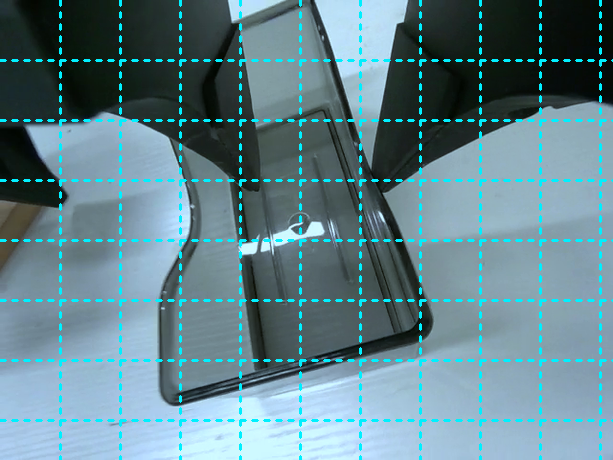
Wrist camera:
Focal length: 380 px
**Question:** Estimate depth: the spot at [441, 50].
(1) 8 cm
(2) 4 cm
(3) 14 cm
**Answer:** 1

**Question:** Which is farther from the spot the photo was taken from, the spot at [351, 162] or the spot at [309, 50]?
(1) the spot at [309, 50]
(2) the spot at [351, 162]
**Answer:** 1

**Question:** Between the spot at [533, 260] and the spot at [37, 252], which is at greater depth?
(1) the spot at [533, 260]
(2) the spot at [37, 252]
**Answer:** 2

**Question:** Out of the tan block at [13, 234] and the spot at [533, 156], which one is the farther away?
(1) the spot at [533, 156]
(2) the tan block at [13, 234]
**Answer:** 2

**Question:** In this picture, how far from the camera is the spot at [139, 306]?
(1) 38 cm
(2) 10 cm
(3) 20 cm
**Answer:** 3

